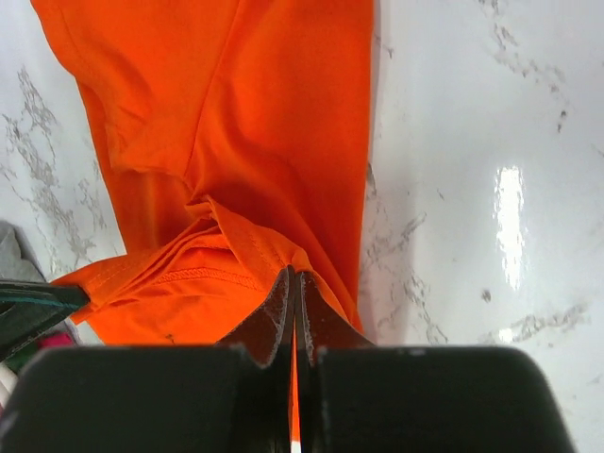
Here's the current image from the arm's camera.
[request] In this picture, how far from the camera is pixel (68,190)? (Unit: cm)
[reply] 30.6 centimeters
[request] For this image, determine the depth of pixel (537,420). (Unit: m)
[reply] 0.030 meters
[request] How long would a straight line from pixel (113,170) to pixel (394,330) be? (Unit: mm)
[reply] 221 millimeters
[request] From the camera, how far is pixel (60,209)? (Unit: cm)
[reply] 31.7 centimeters
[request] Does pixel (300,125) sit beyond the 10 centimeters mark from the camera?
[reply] yes
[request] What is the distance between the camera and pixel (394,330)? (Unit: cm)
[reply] 23.2 centimeters
